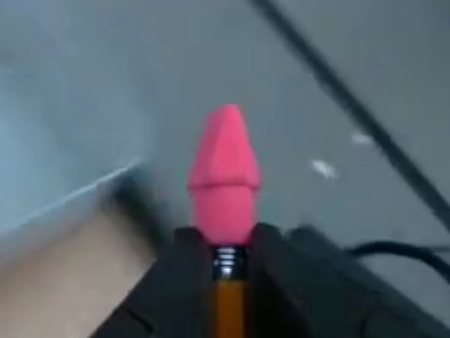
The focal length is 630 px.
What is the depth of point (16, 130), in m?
0.364
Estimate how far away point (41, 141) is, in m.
0.365
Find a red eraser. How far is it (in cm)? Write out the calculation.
Position in the image: (225, 178)
Endpoints: (224, 107), (224, 244)
Size in pixels = 244 − 107 = 137 px
True size ≈ 2.3 cm
Depth = focal length × true size ÷ size in pixels = 630 × 2.3 ÷ 137 = 10.6 cm
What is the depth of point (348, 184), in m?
1.589
